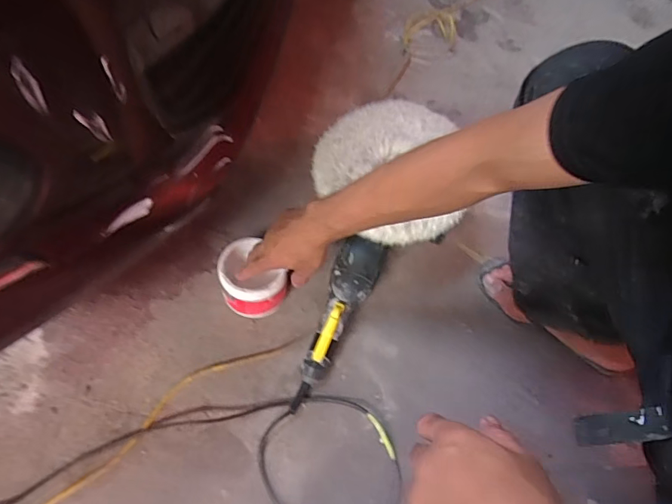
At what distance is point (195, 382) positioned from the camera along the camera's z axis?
0.681m

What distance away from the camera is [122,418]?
0.649 metres

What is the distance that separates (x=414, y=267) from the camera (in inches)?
32.85

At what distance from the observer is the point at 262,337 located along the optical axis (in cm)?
73.2

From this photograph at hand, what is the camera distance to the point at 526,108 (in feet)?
1.328

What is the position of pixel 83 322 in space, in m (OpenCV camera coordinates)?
(-0.399, 0.111, 0.730)

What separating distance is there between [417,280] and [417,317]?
0.248 ft

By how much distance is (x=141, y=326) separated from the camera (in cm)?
73.1

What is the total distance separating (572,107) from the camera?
344 millimetres

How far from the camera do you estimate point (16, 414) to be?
2.120 ft

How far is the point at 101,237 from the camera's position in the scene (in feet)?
1.590

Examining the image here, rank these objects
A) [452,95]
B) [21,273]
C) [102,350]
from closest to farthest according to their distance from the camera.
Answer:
[21,273] < [102,350] < [452,95]

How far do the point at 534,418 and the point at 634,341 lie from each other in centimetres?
29.4

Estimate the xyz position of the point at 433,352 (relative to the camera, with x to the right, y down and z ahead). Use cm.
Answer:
(15.8, 16.2, 74.4)

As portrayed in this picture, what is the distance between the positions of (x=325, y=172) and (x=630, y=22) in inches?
51.97

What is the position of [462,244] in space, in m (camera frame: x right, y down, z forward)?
(0.238, -0.014, 0.868)

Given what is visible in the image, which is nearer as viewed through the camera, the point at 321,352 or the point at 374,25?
the point at 321,352

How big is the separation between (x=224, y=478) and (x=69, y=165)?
45.1 cm

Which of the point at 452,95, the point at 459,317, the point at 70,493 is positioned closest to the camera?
the point at 70,493

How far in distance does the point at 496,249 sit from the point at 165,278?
592 mm

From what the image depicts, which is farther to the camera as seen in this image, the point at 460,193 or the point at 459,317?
the point at 459,317

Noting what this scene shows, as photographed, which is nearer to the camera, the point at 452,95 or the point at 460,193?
the point at 460,193

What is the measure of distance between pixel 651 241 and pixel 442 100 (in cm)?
76.5
